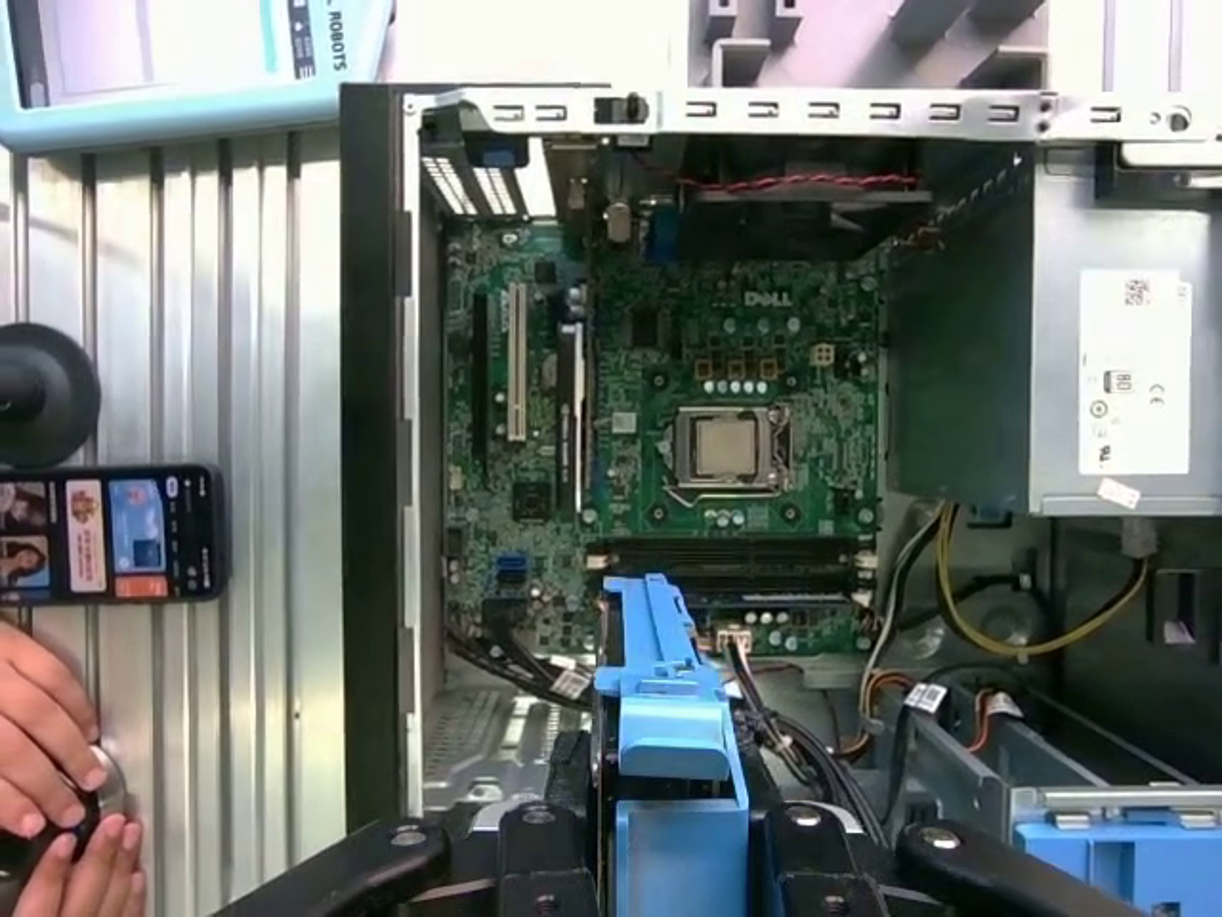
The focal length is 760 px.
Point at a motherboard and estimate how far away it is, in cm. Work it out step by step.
Location: (669, 419)
Endpoints: (447, 437), (877, 441)
Apparent size = sqrt((877 - 447)**2 + (441 - 437)**2) = 430 px
Real size ~ 24.2 cm
Depth = focal length * real size / apparent size = 760 * 24.2 / 430 = 42.8 cm
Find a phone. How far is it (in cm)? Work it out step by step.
Location: (134, 533)
Endpoints: (112, 467), (114, 603)
Apparent size = sqrt((114 - 112)**2 + (603 - 467)**2) = 136 px
Real size ~ 7.8 cm
Depth = focal length * real size / apparent size = 760 * 7.8 / 136 = 43.6 cm
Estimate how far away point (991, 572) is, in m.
0.44
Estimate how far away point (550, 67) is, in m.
0.43
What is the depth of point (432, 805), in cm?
28.7
